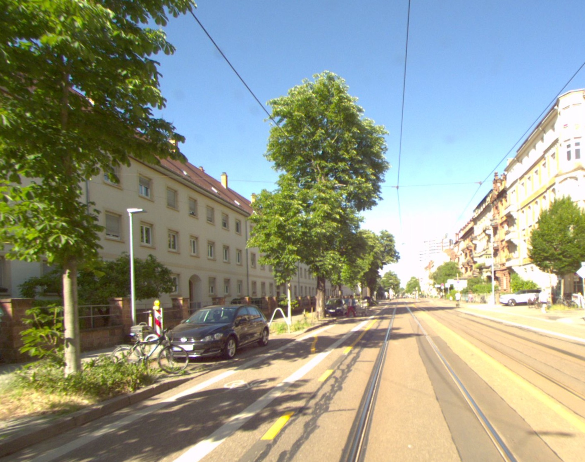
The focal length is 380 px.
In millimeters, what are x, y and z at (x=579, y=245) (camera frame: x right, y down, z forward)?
(22225, 764, 25442)

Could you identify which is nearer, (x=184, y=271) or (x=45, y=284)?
(x=45, y=284)

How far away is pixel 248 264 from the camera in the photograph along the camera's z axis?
40.6 meters

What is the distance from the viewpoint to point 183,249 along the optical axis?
29.7m

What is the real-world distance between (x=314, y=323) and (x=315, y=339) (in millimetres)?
7286

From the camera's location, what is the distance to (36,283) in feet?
55.6

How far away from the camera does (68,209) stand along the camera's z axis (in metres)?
7.31

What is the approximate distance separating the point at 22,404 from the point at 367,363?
631 cm

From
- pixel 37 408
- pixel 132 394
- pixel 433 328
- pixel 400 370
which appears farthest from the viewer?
pixel 433 328

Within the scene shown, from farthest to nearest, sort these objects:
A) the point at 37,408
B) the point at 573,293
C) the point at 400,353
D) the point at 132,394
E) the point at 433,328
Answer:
the point at 573,293 → the point at 433,328 → the point at 400,353 → the point at 132,394 → the point at 37,408

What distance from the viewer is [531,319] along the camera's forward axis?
19439mm

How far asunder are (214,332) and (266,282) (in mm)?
34757

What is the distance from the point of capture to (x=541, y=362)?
24.2 ft

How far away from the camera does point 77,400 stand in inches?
246

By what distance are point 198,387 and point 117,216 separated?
1842 centimetres

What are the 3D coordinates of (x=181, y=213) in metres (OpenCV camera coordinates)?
(-7.42, -0.96, 30.14)

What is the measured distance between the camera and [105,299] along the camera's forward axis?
1669 centimetres

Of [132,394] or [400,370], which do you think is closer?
[132,394]

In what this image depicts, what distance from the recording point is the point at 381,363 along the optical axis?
8906 mm

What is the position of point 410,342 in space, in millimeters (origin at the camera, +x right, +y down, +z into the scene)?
(4100, 3842, 12237)

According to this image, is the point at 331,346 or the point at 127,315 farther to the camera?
the point at 127,315

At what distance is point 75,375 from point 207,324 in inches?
216

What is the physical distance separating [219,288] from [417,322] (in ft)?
61.8
